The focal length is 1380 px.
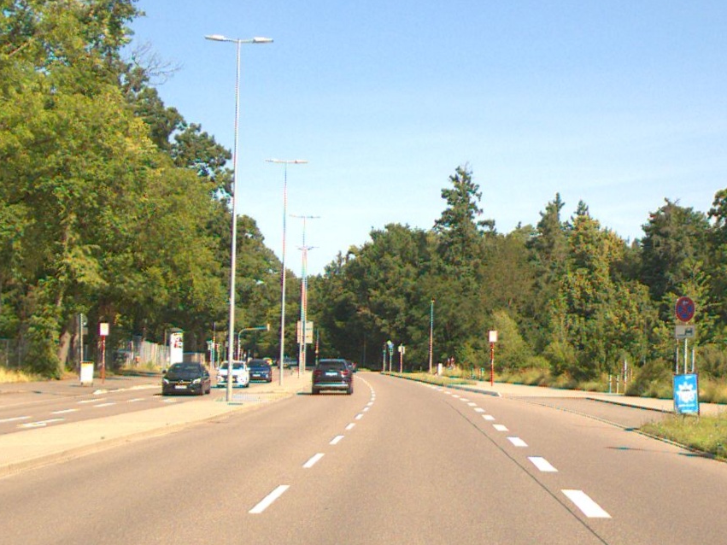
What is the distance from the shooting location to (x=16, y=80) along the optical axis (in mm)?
63057

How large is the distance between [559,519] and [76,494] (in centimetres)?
568

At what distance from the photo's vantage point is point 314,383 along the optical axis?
202 feet

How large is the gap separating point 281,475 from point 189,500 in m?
3.39

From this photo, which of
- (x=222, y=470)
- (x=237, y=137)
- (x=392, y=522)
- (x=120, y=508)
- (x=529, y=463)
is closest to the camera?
(x=392, y=522)

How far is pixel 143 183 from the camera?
69.9 meters

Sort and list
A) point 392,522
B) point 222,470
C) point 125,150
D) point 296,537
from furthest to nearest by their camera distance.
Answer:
point 125,150 → point 222,470 → point 392,522 → point 296,537

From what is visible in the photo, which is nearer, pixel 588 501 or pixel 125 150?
pixel 588 501

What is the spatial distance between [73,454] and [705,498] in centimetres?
999

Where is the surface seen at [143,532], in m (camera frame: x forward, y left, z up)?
(12.32, 1.94, -2.20)

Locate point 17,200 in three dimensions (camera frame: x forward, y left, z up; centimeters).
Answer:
(6956, 1683, 331)

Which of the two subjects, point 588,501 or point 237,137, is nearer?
point 588,501

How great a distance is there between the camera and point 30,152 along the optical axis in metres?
57.0

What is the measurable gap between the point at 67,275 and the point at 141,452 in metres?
57.4

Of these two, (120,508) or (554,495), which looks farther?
(554,495)

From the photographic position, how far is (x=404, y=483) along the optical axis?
17316 millimetres

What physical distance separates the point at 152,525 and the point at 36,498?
2799mm

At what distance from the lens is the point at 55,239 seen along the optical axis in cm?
6897

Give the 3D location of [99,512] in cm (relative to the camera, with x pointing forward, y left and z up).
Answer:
(1395, 262, -229)

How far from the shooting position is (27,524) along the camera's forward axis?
12.8 meters

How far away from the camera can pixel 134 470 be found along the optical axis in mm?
19214

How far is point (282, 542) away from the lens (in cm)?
1169

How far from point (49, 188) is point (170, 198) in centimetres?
1625
